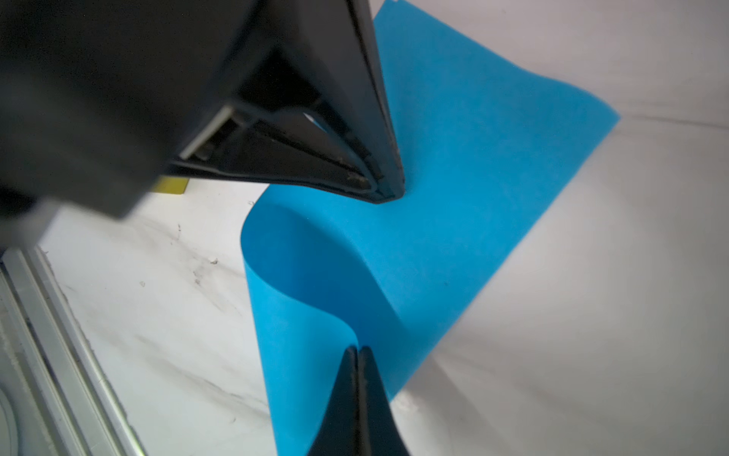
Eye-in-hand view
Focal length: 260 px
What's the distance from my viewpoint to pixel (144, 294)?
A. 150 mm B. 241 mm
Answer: A. 150 mm
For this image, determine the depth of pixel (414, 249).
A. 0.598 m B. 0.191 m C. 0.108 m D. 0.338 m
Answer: C. 0.108 m
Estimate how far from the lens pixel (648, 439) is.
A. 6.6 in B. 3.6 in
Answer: B. 3.6 in
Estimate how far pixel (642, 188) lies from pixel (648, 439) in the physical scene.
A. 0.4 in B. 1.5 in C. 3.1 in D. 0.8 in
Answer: C. 3.1 in
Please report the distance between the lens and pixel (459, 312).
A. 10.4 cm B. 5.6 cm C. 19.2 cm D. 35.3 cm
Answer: A. 10.4 cm
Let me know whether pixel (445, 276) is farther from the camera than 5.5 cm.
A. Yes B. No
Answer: A. Yes
